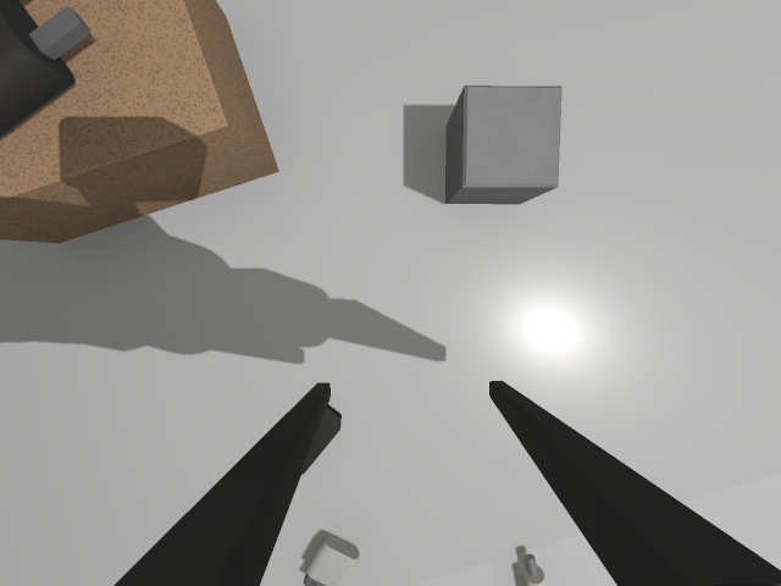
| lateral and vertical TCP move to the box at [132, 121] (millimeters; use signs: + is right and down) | (-101, -110) |
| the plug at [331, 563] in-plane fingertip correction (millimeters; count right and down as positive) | (-43, 112) |
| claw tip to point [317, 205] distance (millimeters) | 108 |
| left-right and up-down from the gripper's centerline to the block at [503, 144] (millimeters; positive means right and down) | (38, -109) |
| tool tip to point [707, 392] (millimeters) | 183 |
